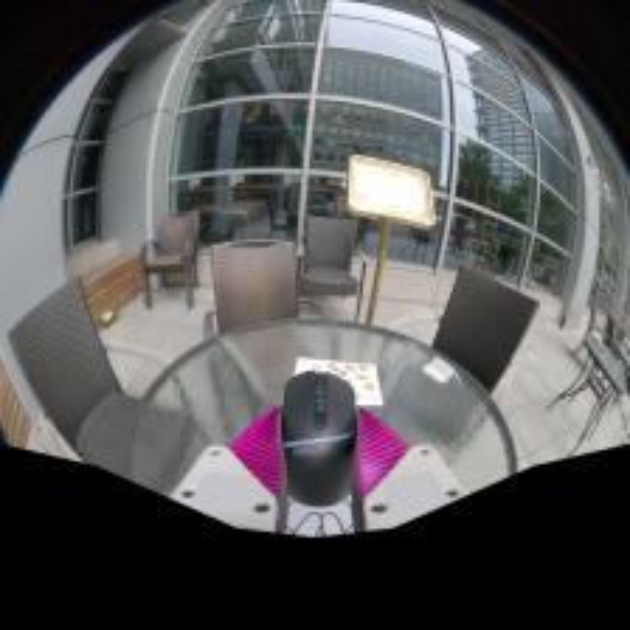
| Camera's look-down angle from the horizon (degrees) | 29 degrees |
